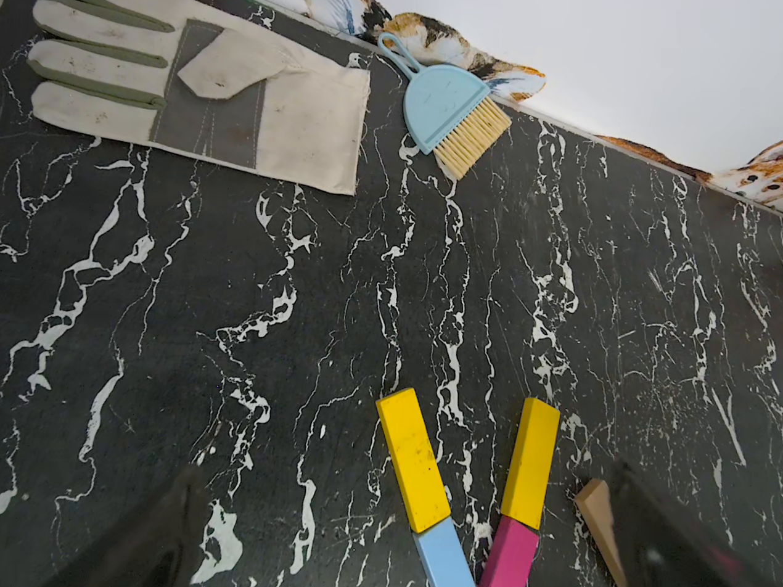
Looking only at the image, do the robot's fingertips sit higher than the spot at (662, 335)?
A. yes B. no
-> B
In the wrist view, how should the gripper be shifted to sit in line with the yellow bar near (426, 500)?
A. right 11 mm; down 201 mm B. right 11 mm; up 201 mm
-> A
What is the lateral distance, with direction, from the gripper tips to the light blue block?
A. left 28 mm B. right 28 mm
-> B
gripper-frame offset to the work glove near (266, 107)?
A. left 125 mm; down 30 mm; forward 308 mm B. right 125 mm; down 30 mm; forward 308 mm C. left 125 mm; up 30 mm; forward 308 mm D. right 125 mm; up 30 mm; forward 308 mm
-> C
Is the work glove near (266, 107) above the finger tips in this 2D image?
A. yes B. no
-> A
